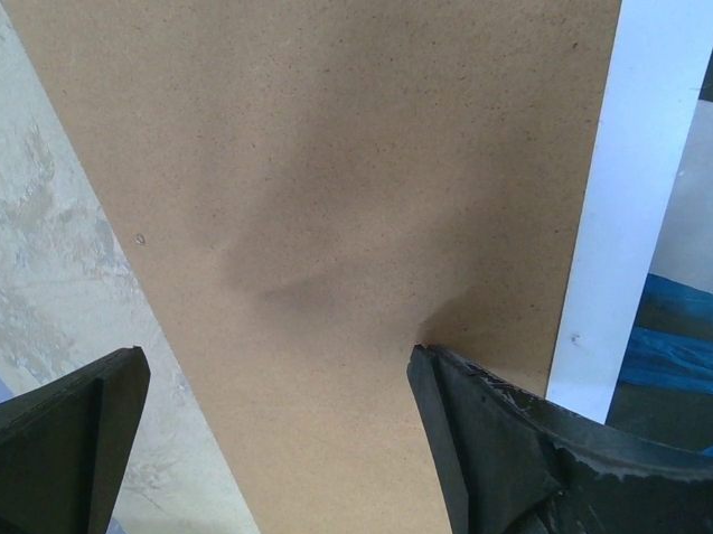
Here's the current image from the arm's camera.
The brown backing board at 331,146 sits 6.4 cm from the gripper's fingertips.
